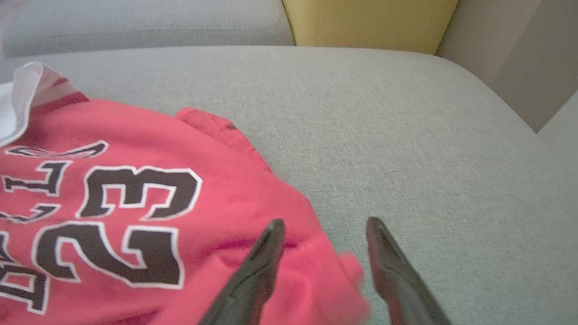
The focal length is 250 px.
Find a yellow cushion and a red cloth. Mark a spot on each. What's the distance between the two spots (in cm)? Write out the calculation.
Yellow cushion: at (391, 24), depth ≈ 45.0 cm
Red cloth: at (144, 144), depth ≈ 17.7 cm
Gap across the image ≈ 36.2 cm
Depth gap = 45.0 − 17.7 = 27.3 cm
Straight-line distance = √(gap across the image² + depth gap²) = √(36.2² + 27.3²) = 45.3 cm
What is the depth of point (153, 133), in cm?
17.8
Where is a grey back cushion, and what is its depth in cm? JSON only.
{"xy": [58, 26], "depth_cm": 41.9}
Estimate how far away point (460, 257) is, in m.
0.187
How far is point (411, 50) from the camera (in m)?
0.493
